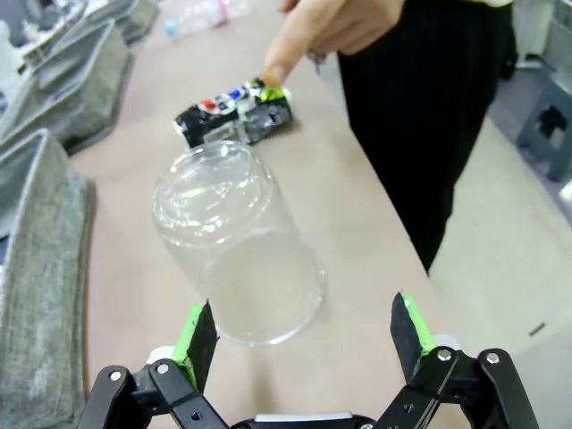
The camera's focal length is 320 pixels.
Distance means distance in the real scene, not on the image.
The spot at pixel 126,26 lies at a distance from the spot at pixel 284,125 of about 51.4 cm.
In camera coordinates, the spot at pixel 284,125 has a depth of 31.9 cm.
The front-to-back separation from the spot at pixel 12,333 back to the spot at pixel 96,239 is 12.9 cm.
The Euclidean distance from the spot at pixel 122,384 to the spot at pixel 236,349 measures 12.4 cm.
The camera is separated from the spot at pixel 236,349 by 20.0 cm.
